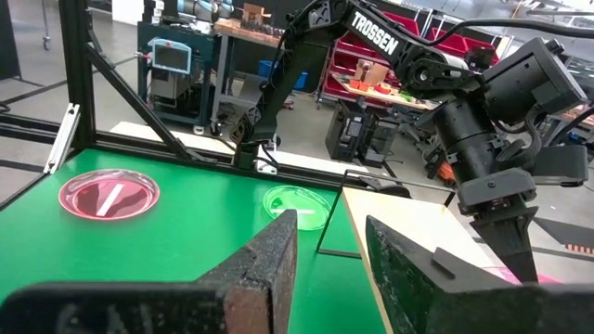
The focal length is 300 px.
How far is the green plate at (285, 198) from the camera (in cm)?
66.6
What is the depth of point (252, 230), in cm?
56.6
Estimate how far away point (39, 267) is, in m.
0.39
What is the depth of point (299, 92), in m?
4.64
